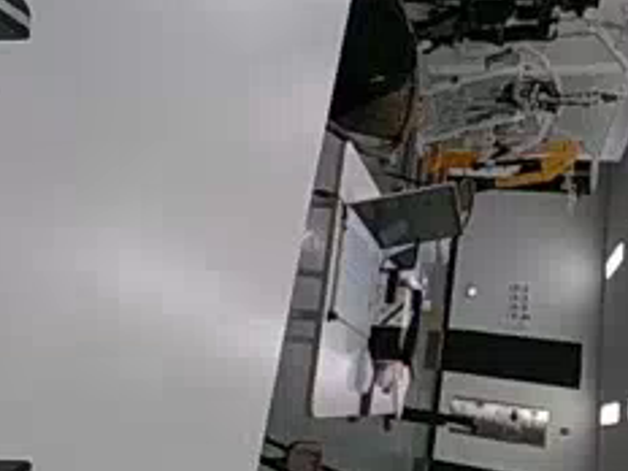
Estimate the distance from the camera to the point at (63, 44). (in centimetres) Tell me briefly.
31.3 cm.
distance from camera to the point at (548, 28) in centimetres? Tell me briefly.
It's 315.0 cm away.
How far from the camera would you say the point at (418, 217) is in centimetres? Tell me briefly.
Depth: 137.1 cm.
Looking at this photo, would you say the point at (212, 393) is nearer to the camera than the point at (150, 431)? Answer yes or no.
no
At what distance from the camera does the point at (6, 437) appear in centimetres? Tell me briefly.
It's 29.8 cm away.
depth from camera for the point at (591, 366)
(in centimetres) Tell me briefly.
Roughly 764.2 cm.
